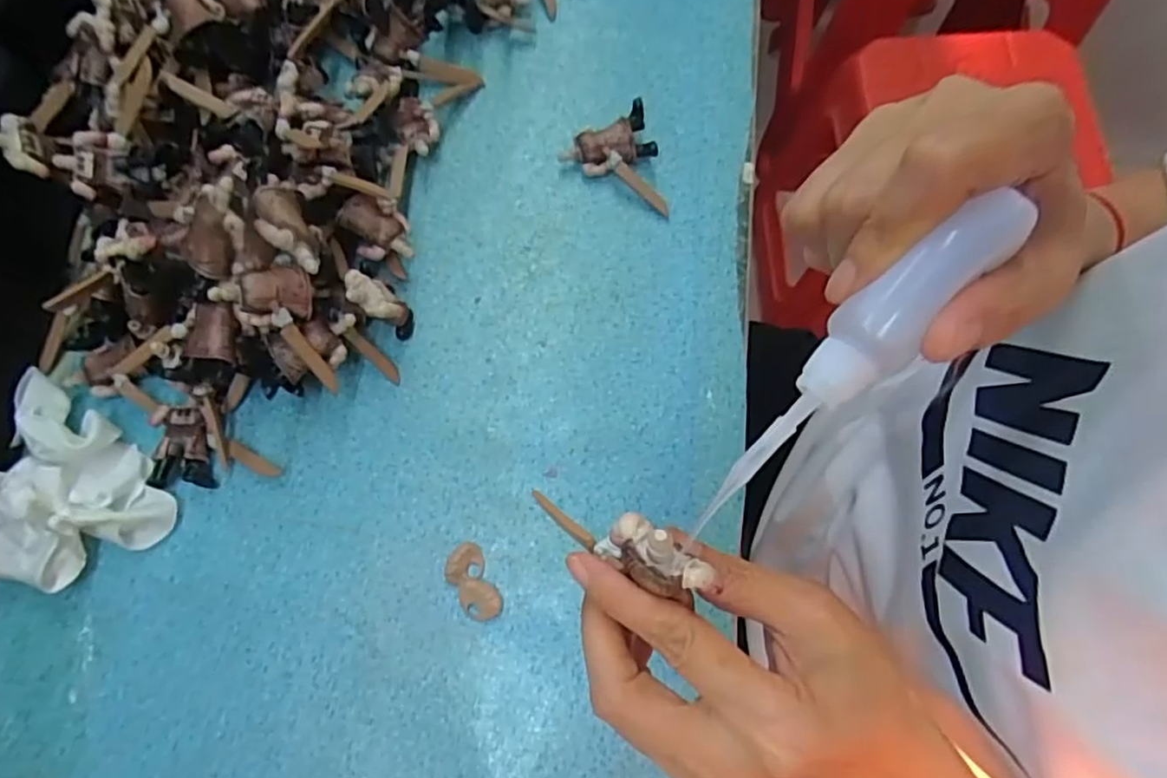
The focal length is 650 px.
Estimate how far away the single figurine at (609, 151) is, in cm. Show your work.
Opposite edges: (561, 158), (669, 214)
Actual size ≈ 7.9 cm
Size in the image = sqrt((669 - 561)^2 + (214 - 158)^2) = 122 px
Distance from the camera = focal length * actual size / size in the image = 650 * 7.9 / 122 = 42.1 cm
